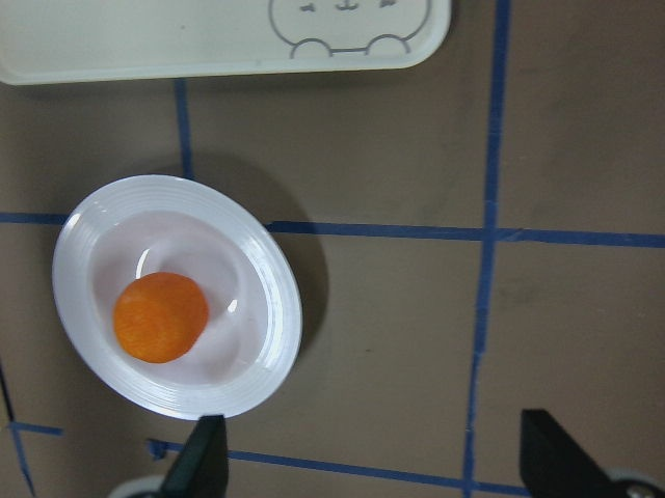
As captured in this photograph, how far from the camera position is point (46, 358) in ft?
1.621

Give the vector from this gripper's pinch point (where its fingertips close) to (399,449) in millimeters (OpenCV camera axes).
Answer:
(48, 129, 288)

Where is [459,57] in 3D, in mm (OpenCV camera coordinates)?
(89, -137, 344)

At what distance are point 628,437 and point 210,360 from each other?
14.47 inches

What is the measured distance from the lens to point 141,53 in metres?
0.381

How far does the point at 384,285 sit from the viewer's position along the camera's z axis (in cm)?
40.4

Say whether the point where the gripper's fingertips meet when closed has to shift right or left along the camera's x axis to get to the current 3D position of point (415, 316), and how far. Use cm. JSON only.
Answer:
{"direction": "right", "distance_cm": 5.6}

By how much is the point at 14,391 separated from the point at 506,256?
519 millimetres

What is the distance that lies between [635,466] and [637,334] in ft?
0.411

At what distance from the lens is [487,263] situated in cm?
38.3

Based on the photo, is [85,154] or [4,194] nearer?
[85,154]

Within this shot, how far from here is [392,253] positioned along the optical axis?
395 mm

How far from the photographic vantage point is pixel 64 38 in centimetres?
38.8

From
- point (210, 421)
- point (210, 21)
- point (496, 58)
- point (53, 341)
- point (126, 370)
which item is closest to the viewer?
point (210, 421)

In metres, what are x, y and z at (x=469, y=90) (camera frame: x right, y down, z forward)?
(0.097, -0.115, 0.349)

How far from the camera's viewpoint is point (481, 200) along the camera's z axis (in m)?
0.370

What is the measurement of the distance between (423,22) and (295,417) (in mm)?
356

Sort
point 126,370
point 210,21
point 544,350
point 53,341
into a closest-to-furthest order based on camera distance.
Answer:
point 210,21 < point 544,350 < point 126,370 < point 53,341

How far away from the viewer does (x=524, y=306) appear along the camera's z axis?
388 millimetres

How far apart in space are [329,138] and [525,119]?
0.472 ft

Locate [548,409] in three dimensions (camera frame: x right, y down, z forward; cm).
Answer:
(18.1, 13.6, 41.0)

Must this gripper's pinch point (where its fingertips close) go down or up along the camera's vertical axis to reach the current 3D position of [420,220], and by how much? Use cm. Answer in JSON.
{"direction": "up", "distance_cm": 8.0}

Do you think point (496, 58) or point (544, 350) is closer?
point (496, 58)

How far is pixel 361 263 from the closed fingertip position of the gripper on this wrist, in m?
0.247

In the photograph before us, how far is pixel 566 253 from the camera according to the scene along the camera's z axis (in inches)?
14.57

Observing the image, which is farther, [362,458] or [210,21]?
[362,458]

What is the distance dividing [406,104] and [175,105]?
185 millimetres
